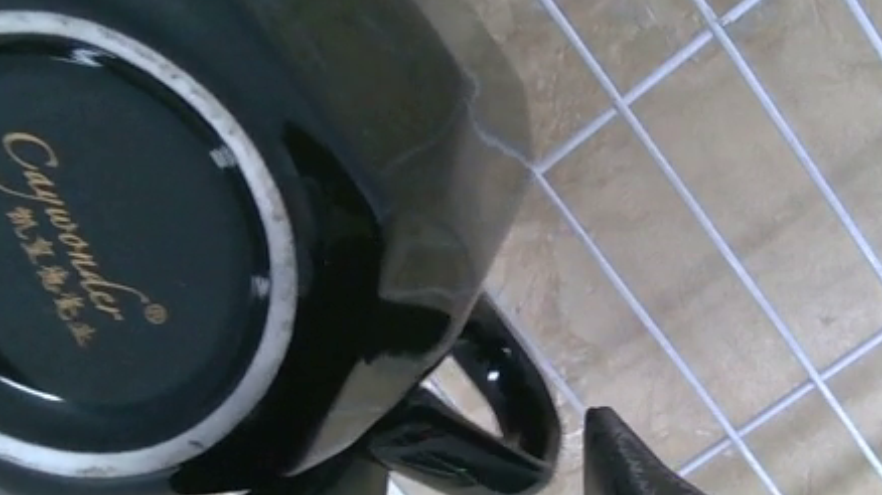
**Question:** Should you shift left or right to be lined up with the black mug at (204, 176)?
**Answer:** left

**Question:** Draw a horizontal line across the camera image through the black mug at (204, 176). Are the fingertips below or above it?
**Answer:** below

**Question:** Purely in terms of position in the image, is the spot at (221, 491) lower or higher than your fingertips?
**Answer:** lower

